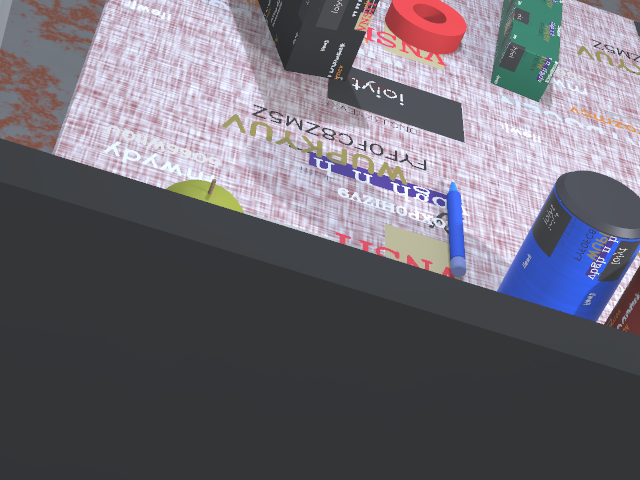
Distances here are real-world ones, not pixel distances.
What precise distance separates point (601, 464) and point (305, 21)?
0.714m

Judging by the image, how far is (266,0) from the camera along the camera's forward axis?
46.95 inches

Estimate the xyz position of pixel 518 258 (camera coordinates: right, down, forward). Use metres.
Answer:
(0.127, 0.012, 0.919)

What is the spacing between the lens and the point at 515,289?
0.916 m

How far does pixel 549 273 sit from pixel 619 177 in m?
0.321

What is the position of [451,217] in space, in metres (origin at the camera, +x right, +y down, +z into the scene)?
(0.095, -0.016, 1.032)

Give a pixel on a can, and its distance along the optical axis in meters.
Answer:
(577, 246), 0.876 meters

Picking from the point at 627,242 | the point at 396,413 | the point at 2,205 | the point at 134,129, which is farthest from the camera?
the point at 134,129

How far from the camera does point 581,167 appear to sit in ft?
3.865

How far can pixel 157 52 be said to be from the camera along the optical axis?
108.9cm

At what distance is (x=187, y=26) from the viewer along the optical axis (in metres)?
1.137

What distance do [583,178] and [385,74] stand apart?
32.3 cm

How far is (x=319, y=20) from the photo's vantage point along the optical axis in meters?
1.111

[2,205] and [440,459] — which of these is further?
[440,459]

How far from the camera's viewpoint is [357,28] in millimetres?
1124

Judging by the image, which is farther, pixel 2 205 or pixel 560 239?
pixel 560 239

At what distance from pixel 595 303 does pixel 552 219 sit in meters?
0.063

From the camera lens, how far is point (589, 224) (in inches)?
34.12
